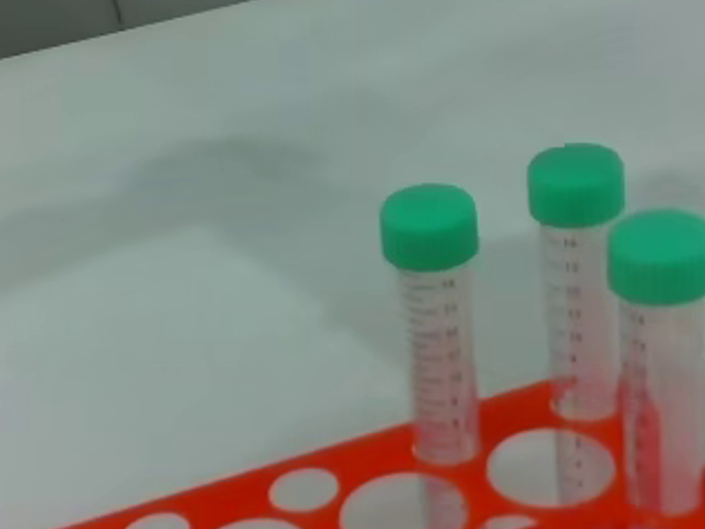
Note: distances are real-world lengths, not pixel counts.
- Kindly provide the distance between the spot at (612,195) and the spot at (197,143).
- About 36.6 cm.
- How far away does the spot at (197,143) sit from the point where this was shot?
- About 65.1 cm.
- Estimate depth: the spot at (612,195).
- About 31.4 cm.
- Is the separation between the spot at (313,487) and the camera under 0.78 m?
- Yes.
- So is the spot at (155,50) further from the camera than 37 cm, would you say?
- Yes.
